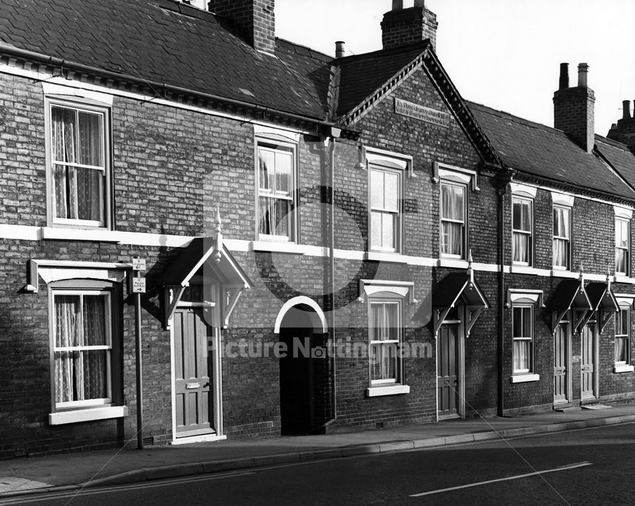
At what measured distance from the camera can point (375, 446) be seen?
15.1m

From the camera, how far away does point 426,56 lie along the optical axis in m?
20.0

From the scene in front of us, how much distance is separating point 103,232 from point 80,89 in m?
2.27

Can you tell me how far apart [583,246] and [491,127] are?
4697 millimetres

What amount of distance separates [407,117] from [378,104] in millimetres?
1052

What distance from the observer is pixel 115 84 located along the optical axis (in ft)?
46.0

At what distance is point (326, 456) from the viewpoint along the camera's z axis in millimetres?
14227

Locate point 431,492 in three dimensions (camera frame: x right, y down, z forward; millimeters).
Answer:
(1398, 2937, 10617)

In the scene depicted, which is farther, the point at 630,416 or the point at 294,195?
the point at 630,416

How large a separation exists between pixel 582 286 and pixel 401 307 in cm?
816

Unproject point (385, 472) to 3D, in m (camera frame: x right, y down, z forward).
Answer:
(0.97, 3.13, 12.38)

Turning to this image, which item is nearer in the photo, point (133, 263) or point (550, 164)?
point (133, 263)

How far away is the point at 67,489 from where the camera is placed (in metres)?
10.4

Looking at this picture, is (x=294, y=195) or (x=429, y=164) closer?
(x=294, y=195)

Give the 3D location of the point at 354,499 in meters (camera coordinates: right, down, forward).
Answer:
(0.43, 2.89, 10.14)

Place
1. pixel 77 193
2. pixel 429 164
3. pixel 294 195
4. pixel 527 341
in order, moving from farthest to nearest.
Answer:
pixel 527 341, pixel 429 164, pixel 294 195, pixel 77 193

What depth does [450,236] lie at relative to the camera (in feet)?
69.9

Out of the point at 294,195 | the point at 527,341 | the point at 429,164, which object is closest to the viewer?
the point at 294,195

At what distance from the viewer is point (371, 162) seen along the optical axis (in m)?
18.7

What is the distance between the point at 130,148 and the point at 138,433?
4.69 metres

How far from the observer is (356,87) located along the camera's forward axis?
62.7ft

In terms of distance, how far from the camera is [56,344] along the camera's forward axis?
43.8 feet

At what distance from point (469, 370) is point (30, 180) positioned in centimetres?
1247
